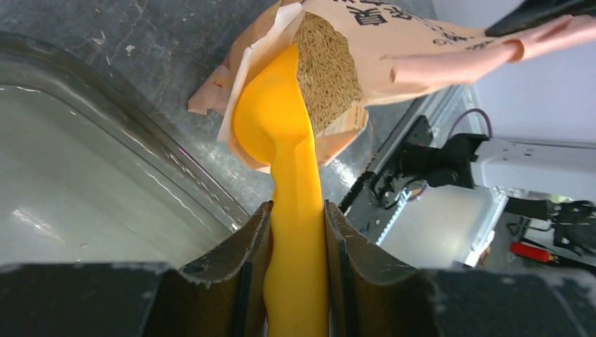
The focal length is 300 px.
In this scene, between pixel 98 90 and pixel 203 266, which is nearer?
pixel 203 266

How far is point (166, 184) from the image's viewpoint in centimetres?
32.8

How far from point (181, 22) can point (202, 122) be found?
0.11 m

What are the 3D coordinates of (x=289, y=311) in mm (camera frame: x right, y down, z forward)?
(-4, 46, 98)

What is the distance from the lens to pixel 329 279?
0.10 m

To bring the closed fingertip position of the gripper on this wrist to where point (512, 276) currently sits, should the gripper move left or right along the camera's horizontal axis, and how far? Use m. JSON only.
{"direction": "right", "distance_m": 0.025}

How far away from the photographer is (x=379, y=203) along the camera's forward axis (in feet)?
1.86

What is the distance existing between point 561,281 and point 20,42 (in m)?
0.29

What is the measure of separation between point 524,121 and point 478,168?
1.317ft

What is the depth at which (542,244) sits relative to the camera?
3.50 meters

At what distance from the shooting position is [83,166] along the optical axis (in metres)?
0.28

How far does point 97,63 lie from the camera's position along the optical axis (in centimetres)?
27.8

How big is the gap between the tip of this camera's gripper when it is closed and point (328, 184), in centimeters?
34.0

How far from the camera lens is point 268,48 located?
6.84 inches

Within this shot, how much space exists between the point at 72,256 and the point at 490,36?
0.40 metres

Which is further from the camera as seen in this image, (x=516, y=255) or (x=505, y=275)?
(x=516, y=255)

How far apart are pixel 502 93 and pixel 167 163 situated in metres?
0.74

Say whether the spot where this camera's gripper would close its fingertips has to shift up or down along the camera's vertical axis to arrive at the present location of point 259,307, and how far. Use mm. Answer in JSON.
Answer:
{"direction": "down", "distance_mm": 21}

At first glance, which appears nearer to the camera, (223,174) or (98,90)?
(98,90)

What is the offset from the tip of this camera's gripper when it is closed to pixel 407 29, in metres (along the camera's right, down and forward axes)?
(0.068, -0.108, 0.043)

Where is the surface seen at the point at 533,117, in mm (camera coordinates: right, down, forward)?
(540, -121, 705)

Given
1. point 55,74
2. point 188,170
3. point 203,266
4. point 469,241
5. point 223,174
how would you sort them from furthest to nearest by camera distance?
point 469,241
point 223,174
point 188,170
point 55,74
point 203,266

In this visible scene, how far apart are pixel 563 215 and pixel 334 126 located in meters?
4.04

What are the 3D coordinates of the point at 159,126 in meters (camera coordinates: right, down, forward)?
(-0.151, -0.046, 0.319)

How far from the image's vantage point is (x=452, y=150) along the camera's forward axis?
1.600 ft

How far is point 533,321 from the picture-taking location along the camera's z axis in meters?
0.03

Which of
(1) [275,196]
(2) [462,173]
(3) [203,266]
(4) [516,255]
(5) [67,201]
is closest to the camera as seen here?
(3) [203,266]
